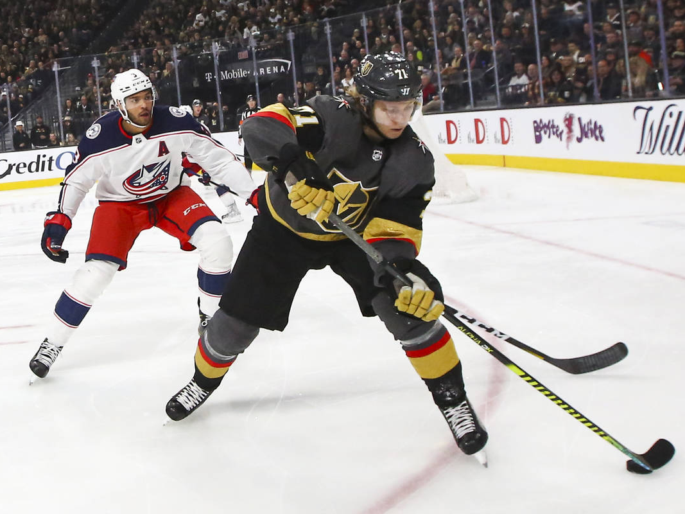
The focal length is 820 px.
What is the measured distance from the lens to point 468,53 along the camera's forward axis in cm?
1037

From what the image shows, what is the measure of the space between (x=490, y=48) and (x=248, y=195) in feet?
24.8

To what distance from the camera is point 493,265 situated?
449cm

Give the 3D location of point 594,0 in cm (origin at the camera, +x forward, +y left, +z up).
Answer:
(807, -248, 252)

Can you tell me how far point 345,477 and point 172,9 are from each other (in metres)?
16.2

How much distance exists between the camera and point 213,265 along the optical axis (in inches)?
131

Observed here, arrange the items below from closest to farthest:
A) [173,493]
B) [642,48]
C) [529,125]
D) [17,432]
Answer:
1. [173,493]
2. [17,432]
3. [642,48]
4. [529,125]

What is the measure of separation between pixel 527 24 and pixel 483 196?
285 cm

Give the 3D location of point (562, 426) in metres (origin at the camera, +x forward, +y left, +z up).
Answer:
(2.27, -0.61, -0.47)

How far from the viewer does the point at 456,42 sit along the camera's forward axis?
1053 cm

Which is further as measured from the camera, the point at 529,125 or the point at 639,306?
the point at 529,125

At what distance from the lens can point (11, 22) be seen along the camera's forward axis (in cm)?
1827

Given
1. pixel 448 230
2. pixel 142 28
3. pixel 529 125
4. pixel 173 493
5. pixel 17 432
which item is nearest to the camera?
pixel 173 493

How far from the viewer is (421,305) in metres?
1.94

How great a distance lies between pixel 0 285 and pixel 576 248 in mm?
3404

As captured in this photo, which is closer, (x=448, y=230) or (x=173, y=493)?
(x=173, y=493)

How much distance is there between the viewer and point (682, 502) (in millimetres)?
1808

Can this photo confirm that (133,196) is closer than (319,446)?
No

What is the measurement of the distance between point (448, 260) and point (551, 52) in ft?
16.3

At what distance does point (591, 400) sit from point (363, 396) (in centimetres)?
71

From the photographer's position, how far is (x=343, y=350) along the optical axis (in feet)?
10.4

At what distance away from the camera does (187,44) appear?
44.2 feet

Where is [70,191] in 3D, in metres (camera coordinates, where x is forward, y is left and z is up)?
(3.12, 1.03, 0.25)
